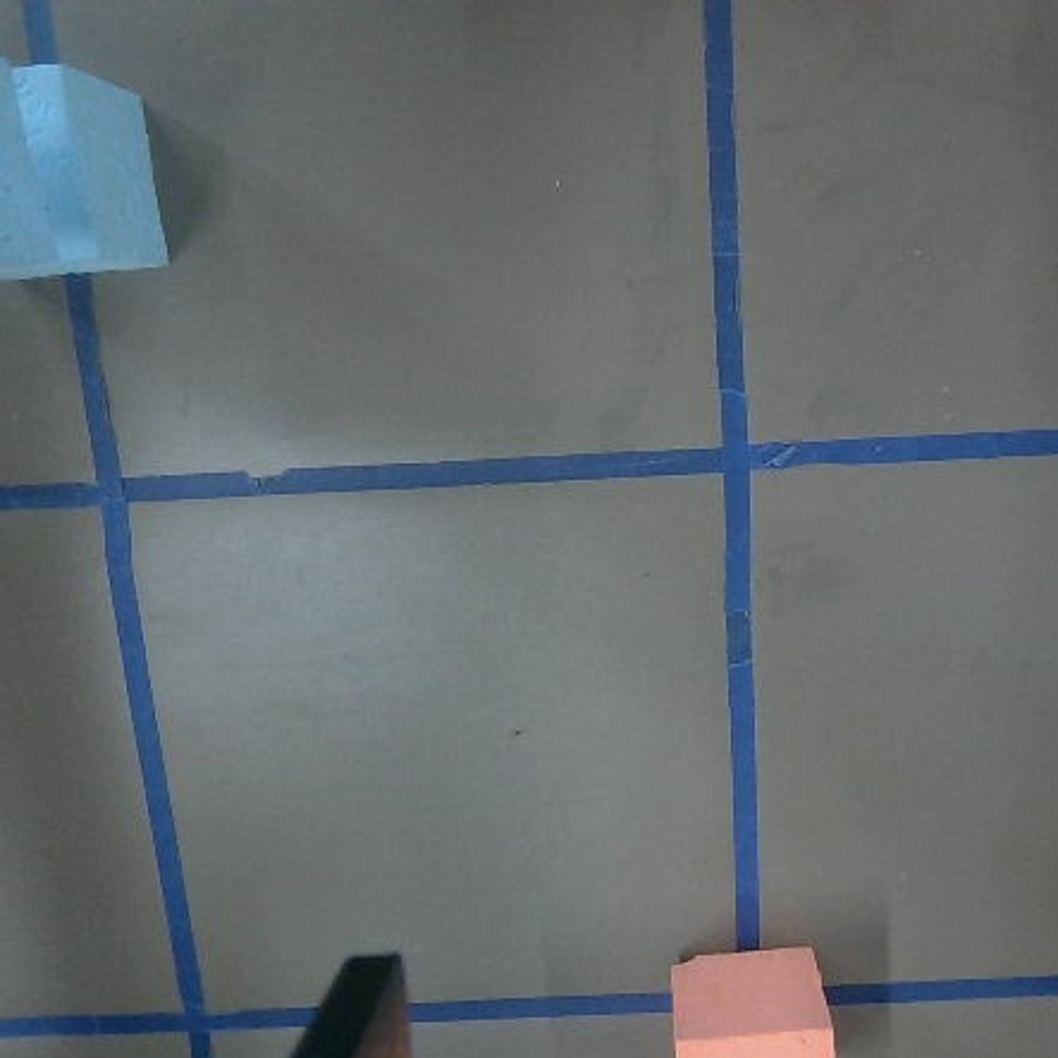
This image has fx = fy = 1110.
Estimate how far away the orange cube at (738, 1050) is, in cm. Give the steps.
Actual span ≈ 6.0 cm
Edges: (677, 1053), (832, 1046)
Apparent span = √((832 - 677)² + (1053 - 1046)²) = 155 px
Depth = focal length · actual span / apparent span = 1110 · 6.0 / 155 = 43.0 cm
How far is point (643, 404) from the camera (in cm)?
42.9
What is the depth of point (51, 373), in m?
0.428
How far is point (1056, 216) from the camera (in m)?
0.412
